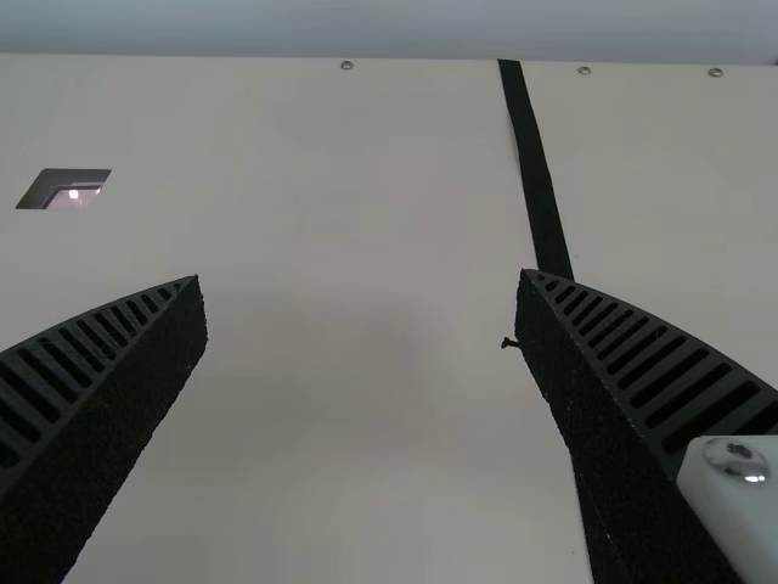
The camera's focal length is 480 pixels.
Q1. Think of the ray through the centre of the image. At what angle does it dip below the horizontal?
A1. 53 deg

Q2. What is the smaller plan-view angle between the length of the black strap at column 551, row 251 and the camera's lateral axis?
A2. 88 deg

